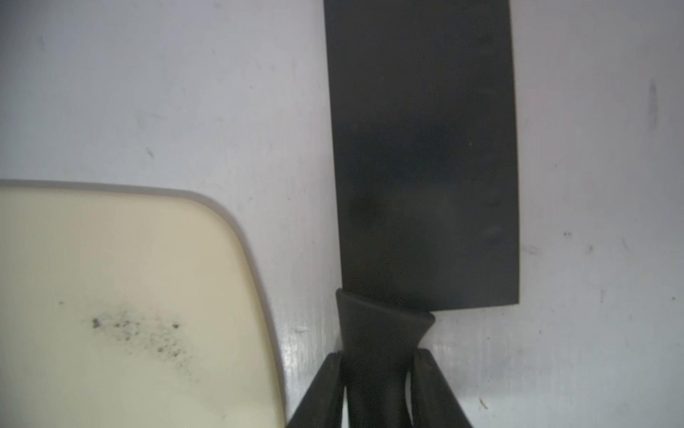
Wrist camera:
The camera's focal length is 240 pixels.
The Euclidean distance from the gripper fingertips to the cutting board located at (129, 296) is 9cm.
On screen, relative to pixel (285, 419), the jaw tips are higher.
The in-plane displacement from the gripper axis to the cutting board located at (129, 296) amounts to 9cm left and 2cm up.
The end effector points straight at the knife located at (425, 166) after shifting 2cm right and 6cm up.
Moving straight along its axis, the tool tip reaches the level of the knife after 2cm.
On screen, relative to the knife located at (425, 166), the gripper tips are lower.
